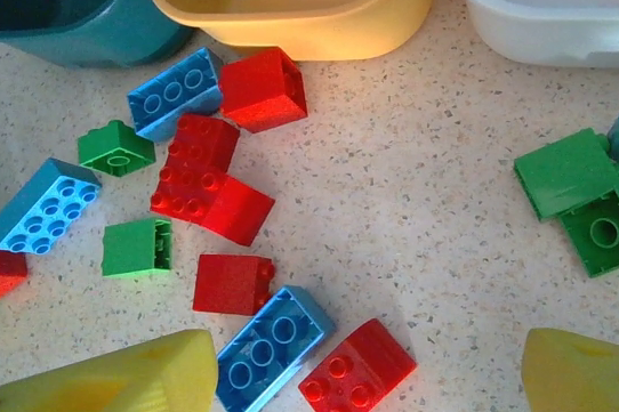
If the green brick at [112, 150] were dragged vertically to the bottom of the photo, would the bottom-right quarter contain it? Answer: no
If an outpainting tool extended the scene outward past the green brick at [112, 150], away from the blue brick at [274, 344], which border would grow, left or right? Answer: left
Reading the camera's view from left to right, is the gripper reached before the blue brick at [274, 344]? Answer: no
